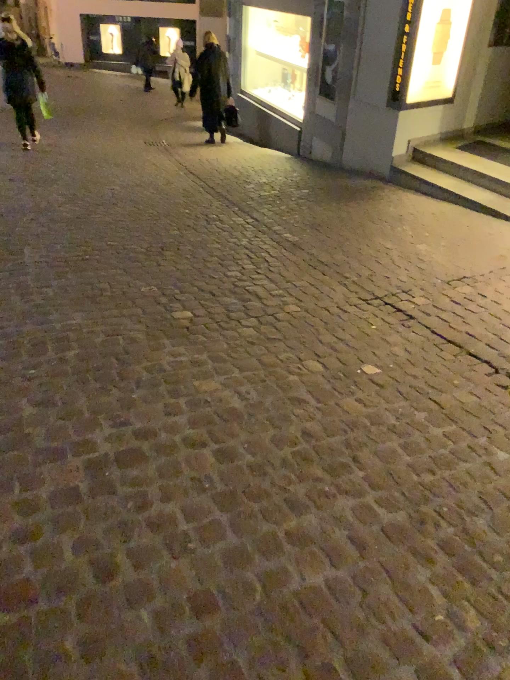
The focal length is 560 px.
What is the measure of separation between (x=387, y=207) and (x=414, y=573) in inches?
153

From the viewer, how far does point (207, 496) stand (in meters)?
1.76

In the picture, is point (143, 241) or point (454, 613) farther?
point (143, 241)

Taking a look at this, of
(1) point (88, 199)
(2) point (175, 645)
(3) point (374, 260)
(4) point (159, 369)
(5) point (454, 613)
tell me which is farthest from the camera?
(1) point (88, 199)

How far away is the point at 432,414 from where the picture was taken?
228 cm

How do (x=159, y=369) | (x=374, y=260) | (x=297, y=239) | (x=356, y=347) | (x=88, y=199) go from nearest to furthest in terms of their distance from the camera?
1. (x=159, y=369)
2. (x=356, y=347)
3. (x=374, y=260)
4. (x=297, y=239)
5. (x=88, y=199)

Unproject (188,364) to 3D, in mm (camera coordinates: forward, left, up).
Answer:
(2512, 292, -140)

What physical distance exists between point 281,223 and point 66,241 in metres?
1.68

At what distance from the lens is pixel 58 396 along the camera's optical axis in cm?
220

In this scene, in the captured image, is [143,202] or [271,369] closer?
[271,369]

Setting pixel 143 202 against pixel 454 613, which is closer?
pixel 454 613

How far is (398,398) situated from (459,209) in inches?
122

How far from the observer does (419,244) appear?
4.21m

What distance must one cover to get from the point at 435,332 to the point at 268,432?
52.7 inches

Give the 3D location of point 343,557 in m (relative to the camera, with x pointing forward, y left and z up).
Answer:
(1.58, -0.25, -0.63)

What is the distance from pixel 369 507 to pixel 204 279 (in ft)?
6.71

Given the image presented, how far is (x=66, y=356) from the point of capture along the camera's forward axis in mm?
2494

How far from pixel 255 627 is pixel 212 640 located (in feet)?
0.36

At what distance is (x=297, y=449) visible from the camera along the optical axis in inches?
79.0

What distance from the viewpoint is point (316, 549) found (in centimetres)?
160

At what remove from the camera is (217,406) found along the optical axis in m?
2.22

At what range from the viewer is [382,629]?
1392 millimetres

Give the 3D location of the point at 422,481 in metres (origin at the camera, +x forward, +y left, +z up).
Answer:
(1.89, -0.57, -0.50)
